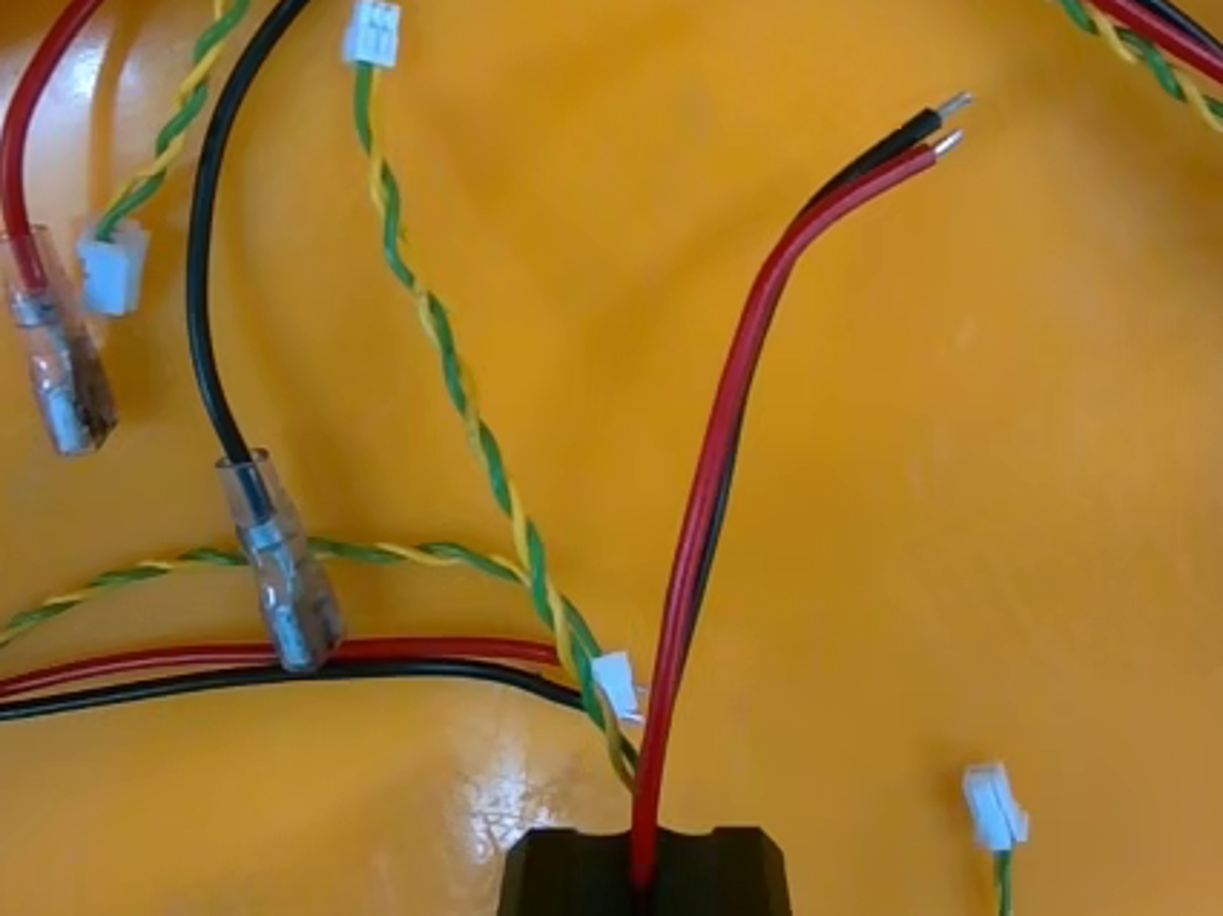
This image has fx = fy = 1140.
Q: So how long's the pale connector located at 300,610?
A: 2.2 cm.
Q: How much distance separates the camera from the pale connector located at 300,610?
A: 10.9 cm.
